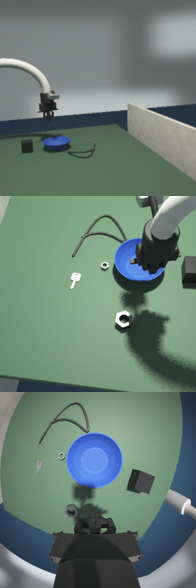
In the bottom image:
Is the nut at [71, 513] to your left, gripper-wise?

yes

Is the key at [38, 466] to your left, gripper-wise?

yes

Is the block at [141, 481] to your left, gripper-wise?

no

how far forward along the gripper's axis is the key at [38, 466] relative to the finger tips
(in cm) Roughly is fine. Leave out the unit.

12

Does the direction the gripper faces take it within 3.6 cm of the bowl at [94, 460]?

no

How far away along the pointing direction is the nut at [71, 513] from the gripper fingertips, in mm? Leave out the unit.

110

